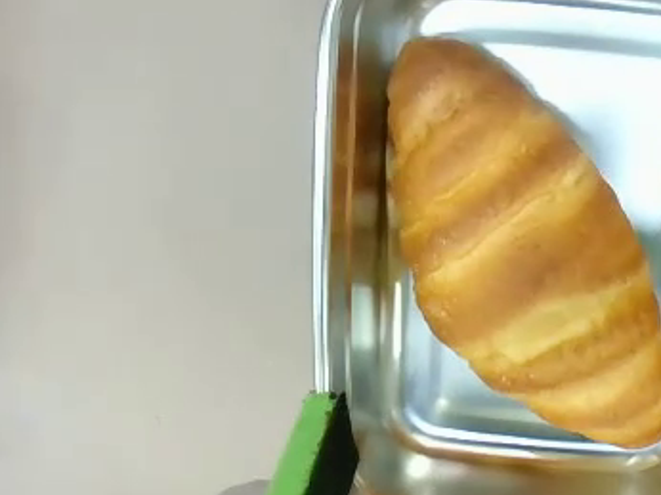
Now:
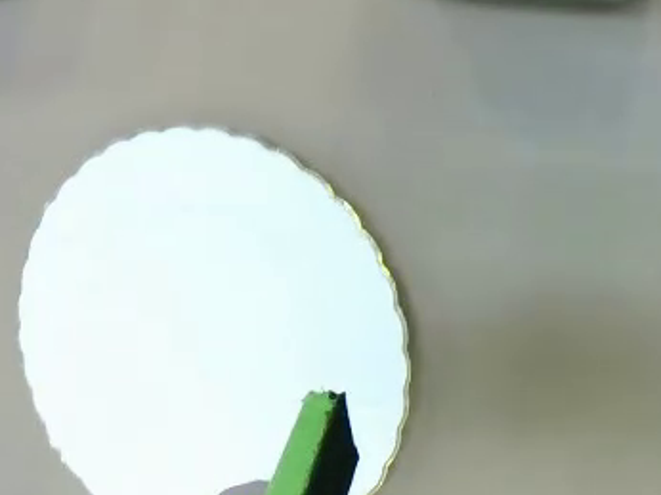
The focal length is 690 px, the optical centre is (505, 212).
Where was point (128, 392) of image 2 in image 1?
out of view
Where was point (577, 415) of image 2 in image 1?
out of view
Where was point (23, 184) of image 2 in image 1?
out of view
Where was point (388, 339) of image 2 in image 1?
out of view
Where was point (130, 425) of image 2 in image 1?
out of view
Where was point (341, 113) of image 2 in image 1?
out of view
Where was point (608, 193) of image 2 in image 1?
out of view
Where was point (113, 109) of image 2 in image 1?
out of view
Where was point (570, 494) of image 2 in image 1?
out of view
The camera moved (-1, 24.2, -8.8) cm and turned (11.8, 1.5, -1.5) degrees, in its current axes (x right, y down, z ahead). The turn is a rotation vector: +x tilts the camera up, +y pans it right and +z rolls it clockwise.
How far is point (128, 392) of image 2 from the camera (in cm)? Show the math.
In image 1: out of view, so can't triangulate
Depth by eye ≈ 31.6 cm
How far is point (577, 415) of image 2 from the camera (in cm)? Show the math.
In image 1: out of view, so can't triangulate
Depth by eye ≈ 31.6 cm
